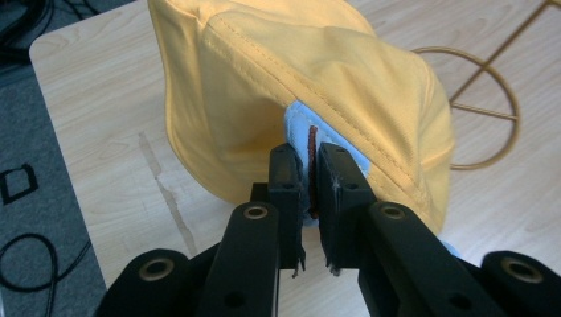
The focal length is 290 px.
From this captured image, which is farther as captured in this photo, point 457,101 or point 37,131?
point 37,131

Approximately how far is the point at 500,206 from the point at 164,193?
339 mm

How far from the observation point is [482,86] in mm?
339

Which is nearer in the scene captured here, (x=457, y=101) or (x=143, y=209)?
(x=143, y=209)

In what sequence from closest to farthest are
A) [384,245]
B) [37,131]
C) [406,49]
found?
[384,245] < [406,49] < [37,131]

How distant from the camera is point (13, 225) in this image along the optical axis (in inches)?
34.17

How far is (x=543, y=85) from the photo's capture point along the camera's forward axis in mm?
340

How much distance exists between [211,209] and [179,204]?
0.106 feet

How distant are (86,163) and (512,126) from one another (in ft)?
1.53

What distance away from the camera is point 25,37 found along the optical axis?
1125 millimetres

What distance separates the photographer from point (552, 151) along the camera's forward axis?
1.017 ft

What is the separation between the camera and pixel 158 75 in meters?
0.34

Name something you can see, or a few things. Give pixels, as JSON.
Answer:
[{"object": "yellow brim", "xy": [298, 85]}]

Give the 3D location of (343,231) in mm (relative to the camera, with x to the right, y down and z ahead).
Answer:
(18, 20, 81)

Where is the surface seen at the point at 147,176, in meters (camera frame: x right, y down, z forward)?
(-0.137, 0.018, 0.295)

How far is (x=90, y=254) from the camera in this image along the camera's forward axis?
84.1 cm

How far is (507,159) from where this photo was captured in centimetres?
30.6

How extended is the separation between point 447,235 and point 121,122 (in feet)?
1.18
